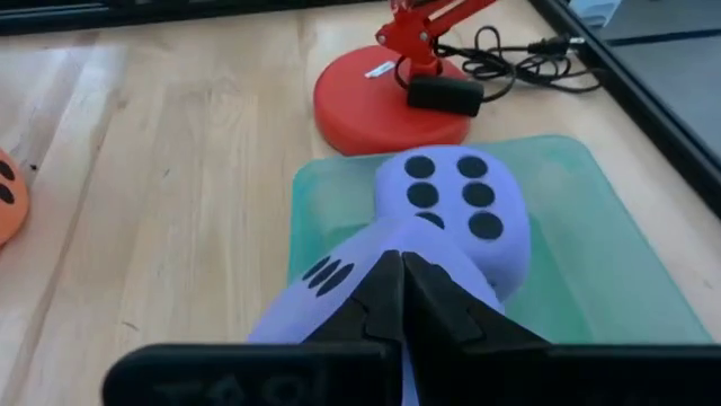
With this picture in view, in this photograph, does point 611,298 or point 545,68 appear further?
point 545,68

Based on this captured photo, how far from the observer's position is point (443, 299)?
74mm

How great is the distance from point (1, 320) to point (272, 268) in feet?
0.52

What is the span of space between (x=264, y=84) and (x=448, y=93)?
0.16 m

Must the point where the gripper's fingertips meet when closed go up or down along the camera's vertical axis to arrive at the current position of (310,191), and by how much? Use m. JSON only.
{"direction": "up", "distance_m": 0.029}

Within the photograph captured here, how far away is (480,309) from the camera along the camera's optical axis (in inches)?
2.73

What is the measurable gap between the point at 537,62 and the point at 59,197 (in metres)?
0.40

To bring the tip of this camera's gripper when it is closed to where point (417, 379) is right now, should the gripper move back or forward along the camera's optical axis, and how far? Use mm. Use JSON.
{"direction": "back", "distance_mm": 24}

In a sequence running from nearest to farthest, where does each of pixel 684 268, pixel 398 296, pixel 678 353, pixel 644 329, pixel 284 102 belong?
pixel 678 353
pixel 398 296
pixel 644 329
pixel 684 268
pixel 284 102

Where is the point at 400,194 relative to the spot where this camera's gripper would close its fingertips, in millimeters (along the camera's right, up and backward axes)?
(7, 24, -57)

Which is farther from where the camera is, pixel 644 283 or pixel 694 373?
pixel 644 283

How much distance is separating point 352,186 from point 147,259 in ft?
0.47

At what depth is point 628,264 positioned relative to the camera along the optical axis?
0.23 m

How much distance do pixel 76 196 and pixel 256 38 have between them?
20.1cm

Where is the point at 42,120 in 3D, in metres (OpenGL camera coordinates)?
(-0.257, 0.069, -0.290)

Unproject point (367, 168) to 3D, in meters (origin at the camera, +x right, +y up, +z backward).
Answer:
(0.004, 0.027, -0.267)

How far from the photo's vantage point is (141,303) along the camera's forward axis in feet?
0.72

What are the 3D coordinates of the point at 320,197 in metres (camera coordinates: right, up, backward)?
(-0.029, 0.006, -0.256)

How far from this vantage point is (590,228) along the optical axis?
9.59 inches

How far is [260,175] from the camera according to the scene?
266 mm

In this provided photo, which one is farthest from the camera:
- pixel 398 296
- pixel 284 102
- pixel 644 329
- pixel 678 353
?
pixel 284 102

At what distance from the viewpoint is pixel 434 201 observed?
0.16 meters

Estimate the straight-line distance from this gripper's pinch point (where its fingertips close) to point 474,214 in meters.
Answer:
0.07

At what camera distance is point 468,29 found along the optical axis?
0.35m

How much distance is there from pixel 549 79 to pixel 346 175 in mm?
197

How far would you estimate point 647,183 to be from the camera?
264mm

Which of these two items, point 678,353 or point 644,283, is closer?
point 678,353
